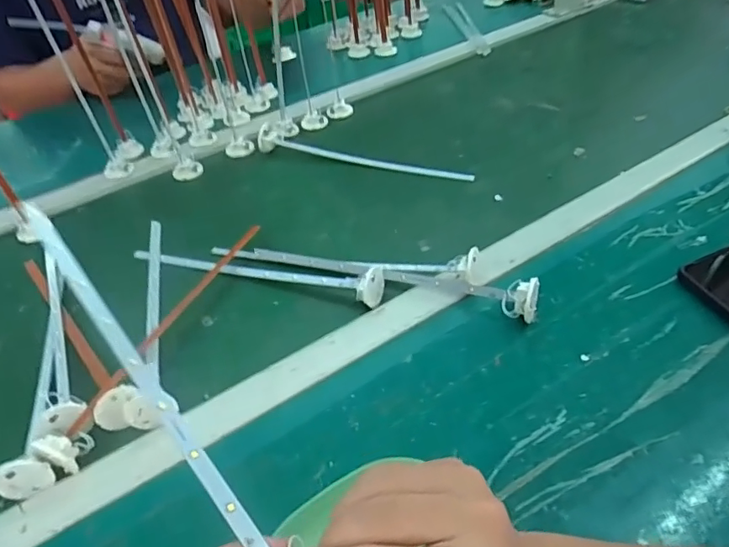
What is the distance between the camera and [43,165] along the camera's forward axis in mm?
789

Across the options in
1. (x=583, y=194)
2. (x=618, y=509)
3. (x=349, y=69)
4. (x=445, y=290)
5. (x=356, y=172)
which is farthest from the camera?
(x=349, y=69)

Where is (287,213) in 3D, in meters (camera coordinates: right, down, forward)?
(-0.090, -0.070, 0.629)

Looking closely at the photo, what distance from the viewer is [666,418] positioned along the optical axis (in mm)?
377

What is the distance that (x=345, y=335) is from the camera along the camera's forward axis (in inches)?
18.61

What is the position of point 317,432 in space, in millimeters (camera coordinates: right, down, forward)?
(-36, 121, 399)

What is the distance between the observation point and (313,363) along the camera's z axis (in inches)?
17.78

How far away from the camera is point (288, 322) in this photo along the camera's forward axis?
505 millimetres

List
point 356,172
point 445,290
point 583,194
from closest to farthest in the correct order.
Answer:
point 445,290
point 583,194
point 356,172

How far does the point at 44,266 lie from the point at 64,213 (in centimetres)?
10.3

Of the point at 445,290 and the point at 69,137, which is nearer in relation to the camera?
the point at 445,290

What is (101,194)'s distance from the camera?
70.5 centimetres

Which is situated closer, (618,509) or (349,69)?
(618,509)

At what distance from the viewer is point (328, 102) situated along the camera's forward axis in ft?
2.619

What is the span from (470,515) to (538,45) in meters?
0.913

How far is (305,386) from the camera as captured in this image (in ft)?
1.426

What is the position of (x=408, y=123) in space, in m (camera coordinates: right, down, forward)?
(0.063, -0.215, 0.764)

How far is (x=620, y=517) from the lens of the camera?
33.3cm

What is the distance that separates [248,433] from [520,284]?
25.2 cm

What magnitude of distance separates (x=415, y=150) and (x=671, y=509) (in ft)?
1.665

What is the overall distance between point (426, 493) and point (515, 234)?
1.252 feet

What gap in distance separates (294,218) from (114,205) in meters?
0.250
